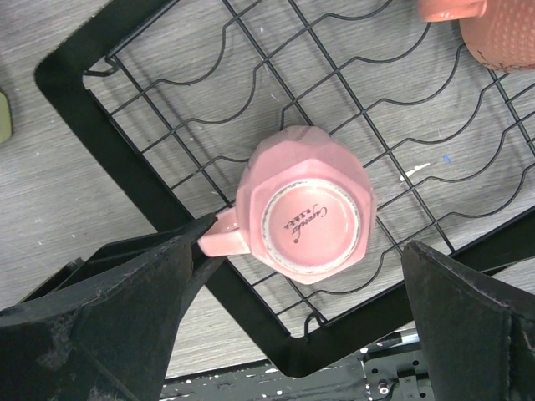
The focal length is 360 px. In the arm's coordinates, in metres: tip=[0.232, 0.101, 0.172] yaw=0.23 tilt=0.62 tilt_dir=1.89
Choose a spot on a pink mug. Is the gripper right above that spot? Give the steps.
Pink mug: pixel (298, 220)
Spot straight below the gripper: (299, 231)
Gap right in the picture: about -0.001 m
Gap up in the picture: about 0.004 m
Picture right, in the arm's axes = (cos(yaw), sin(yaw)) = (cos(0.23), sin(0.23)) = (0.974, 0.228)
Picture up, in the arm's axes = (-sin(yaw), cos(yaw)) = (-0.228, 0.974)
Move = gap right * picture right + gap up * picture up = -0.001 * (0.974, 0.228) + 0.004 * (-0.228, 0.974) = (-0.002, 0.004) m
New position = tip + move = (0.232, 0.101) + (-0.002, 0.004) = (0.230, 0.105) m
Distance to move = sqrt((-0.002)^2 + 0.004^2) = 0.004 m
Lined up (within 0.02 m)? 0.004 < 0.02, so yes
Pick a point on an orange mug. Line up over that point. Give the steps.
Orange mug: pixel (522, 33)
Spot straight below the gripper: (299, 231)
Gap right in the picture: about 0.117 m
Gap up in the picture: about 0.096 m
Picture right, in the arm's axes = (cos(yaw), sin(yaw)) = (cos(0.23), sin(0.23)) = (0.974, 0.228)
Picture up, in the arm's axes = (-sin(yaw), cos(yaw)) = (-0.228, 0.974)
Move = gap right * picture right + gap up * picture up = 0.117 * (0.974, 0.228) + 0.096 * (-0.228, 0.974) = (0.092, 0.120) m
New position = tip + move = (0.232, 0.101) + (0.092, 0.120) = (0.324, 0.221) m
Distance to move = sqrt(0.092^2 + 0.120^2) = 0.151 m
Lined up before the move (within 0.02 m)? 0.151 >= 0.02, so no
